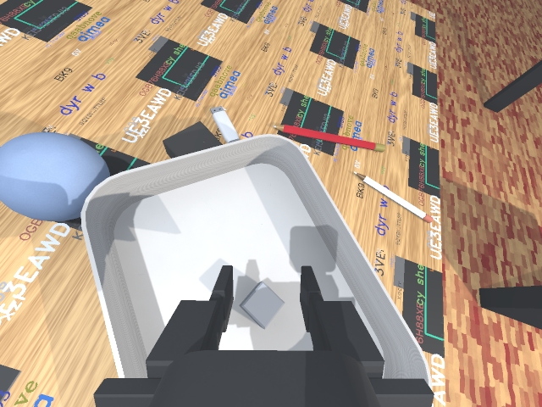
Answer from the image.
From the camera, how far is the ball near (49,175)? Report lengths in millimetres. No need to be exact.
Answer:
About 149 millimetres.
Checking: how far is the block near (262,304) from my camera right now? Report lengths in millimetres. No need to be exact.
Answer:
Estimated at 176 millimetres.
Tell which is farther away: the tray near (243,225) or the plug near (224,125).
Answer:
The more distant is the plug.
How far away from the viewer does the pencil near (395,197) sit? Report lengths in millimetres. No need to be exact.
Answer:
The depth is 269 millimetres.
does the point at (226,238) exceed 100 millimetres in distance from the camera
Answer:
Yep.
